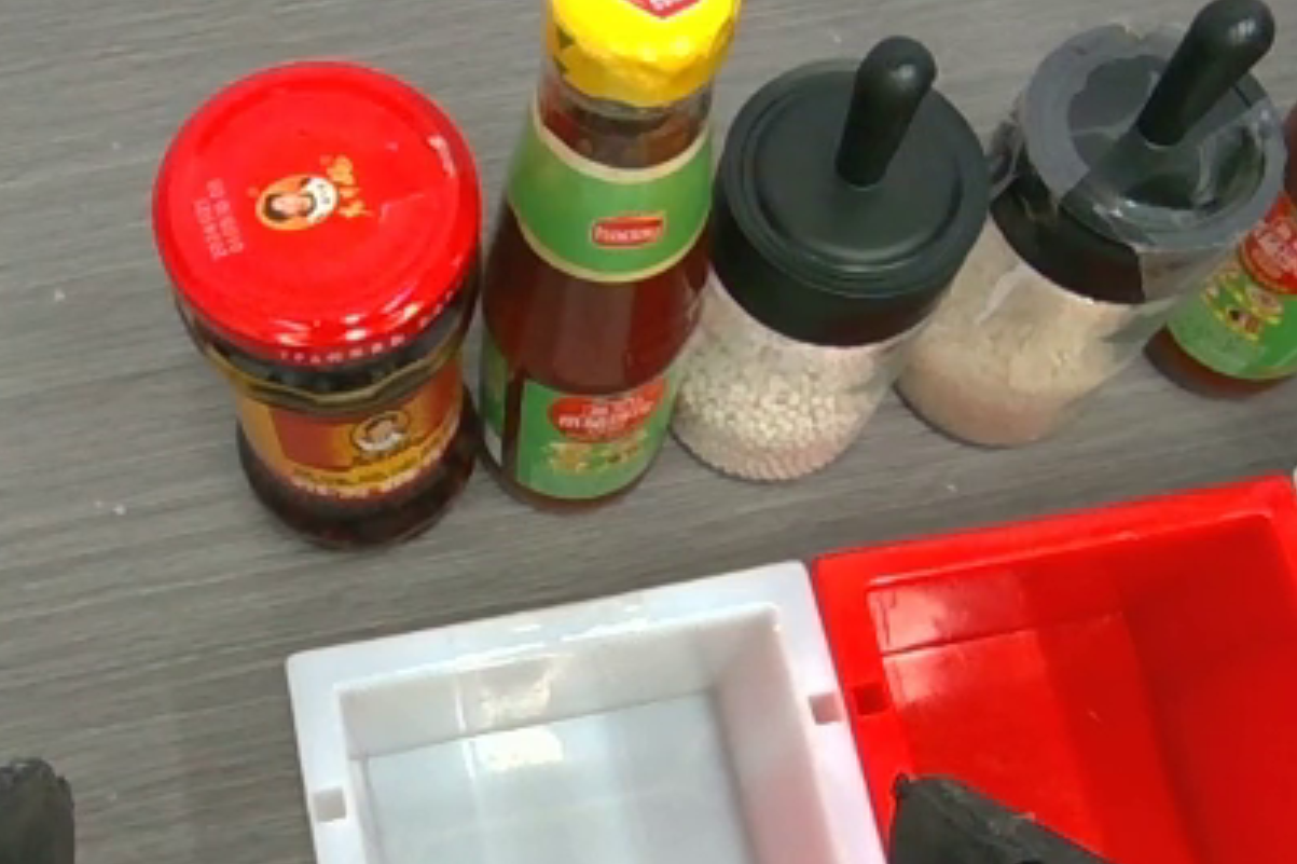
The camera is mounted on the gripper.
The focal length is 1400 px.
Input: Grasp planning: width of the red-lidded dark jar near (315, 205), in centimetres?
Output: 5.9 centimetres
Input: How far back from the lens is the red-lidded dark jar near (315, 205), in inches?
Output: 10.9 inches
